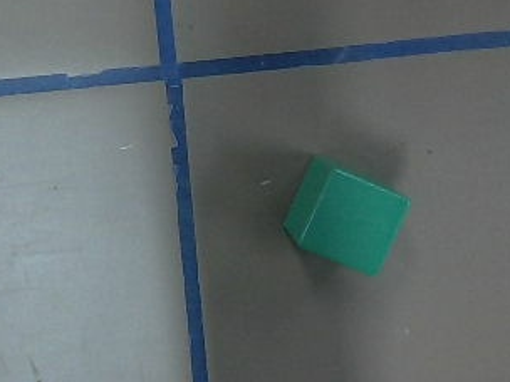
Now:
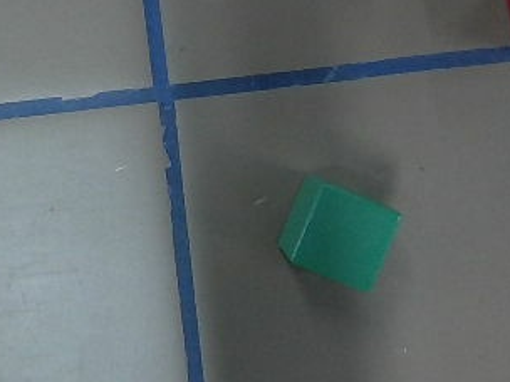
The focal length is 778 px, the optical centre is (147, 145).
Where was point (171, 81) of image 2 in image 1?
[179, 59]
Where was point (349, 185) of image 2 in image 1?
[356, 167]
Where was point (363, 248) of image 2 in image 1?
[371, 233]
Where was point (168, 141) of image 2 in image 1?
[175, 120]
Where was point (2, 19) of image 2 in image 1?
out of view
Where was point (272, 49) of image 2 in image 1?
[283, 28]
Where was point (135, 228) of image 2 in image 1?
[139, 208]
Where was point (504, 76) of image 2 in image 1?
out of view
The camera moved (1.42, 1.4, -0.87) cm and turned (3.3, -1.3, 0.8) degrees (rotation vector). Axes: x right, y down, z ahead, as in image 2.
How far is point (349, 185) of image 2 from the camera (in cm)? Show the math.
Same point in image 1: (356, 167)
Lens distortion: small
With the camera's turn undone = (356, 167) rotated by (-3.3, 1.3, -0.8) degrees = (376, 209)
Parallax in x = 376 - 349 = 27 px
Pixels from centre = 376 - 147 = 229 px
Depth = (focal length * move right - pixels from centre * move ahead) / parallax = (778 * 1.42 - 229 * (-0.87)) / 27 = (1104.76 - (-199.23)) / 27 = 1303.99 / 27 = 48.3 cm
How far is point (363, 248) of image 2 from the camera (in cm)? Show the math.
Same point in image 1: (371, 233)
Lens distortion: small
With the camera's turn undone = (371, 233) rotated by (-3.3, 1.3, -0.8) degrees = (394, 276)
Parallax in x = 394 - 363 = 31 px
Pixels from centre = 394 - 147 = 247 px
Depth = (focal length * move right - pixels from centre * move ahead) / parallax = (778 * 1.42 - 247 * (-0.87)) / 31 = (1104.76 - (-214.89)) / 31 = 1319.65 / 31 = 42.6 cm
